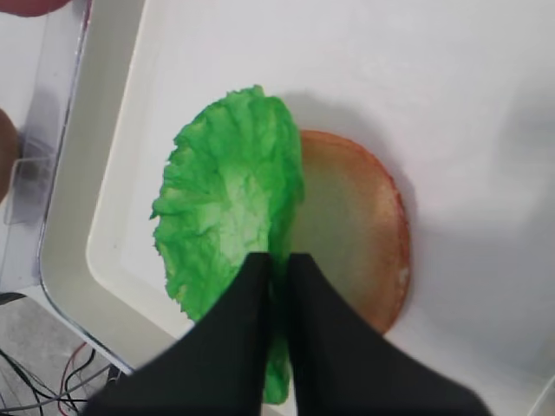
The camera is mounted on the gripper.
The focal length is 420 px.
1. Point to the lettuce, then give the depth in meters.
(227,199), 0.144 meters
2. the depth at the point at (432,257)?
0.171 meters
